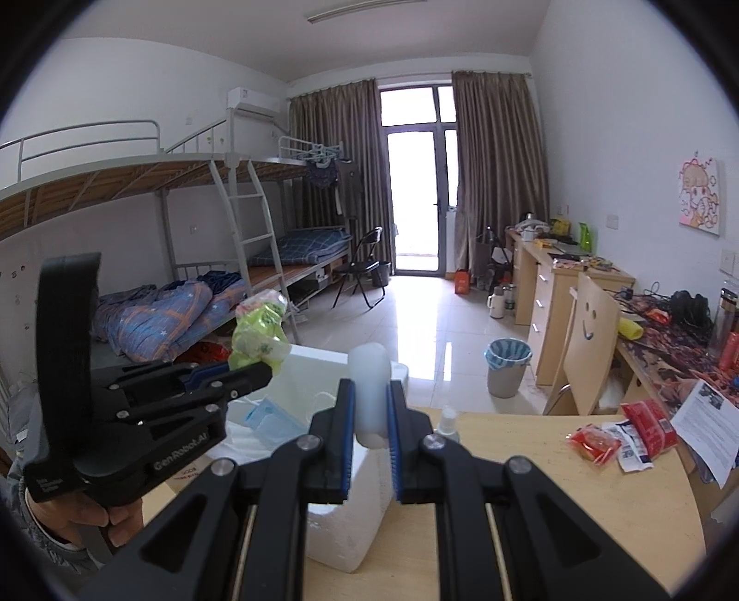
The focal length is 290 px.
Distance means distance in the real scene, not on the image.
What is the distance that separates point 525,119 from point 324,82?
8.847 feet

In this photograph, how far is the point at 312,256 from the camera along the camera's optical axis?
2939mm

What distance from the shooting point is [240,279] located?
1.81 metres

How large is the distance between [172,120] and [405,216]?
3043 millimetres

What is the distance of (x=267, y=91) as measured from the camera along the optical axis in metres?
2.76

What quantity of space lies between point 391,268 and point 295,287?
4.390ft

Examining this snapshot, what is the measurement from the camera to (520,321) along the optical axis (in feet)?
7.35

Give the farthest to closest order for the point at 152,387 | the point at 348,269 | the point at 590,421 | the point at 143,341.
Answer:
the point at 348,269 → the point at 143,341 → the point at 590,421 → the point at 152,387

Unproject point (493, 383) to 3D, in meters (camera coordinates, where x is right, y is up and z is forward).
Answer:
(0.708, -0.387, 1.476)

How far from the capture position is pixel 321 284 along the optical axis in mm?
3143

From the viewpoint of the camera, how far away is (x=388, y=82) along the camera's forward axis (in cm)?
276.4

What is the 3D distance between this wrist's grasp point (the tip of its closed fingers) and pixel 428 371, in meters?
1.74

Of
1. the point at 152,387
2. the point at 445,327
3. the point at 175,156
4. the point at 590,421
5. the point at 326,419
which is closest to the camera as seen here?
the point at 326,419

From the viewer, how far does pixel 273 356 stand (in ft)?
0.62

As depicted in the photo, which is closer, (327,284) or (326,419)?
(326,419)

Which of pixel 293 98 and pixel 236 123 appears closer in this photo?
pixel 236 123

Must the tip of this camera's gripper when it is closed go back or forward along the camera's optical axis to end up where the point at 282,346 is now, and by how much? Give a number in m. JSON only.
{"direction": "forward", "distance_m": 0.063}

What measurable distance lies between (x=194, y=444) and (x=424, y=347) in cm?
204.0

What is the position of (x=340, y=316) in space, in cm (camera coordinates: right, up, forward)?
(-27.6, -1.8, 266.8)

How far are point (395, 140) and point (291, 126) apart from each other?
1516 millimetres

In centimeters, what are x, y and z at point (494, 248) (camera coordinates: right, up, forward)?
(128.2, 68.5, 266.4)

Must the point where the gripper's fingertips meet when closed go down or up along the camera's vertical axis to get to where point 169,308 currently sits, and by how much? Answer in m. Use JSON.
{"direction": "up", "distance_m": 0.070}

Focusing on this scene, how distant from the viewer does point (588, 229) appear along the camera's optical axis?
1.64m

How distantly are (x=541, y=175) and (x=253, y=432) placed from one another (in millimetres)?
3611

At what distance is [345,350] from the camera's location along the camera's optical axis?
6.890 feet

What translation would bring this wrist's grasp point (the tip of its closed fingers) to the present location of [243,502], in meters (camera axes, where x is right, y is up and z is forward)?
(-0.035, -0.014, -0.072)

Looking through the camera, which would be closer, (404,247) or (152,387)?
(152,387)
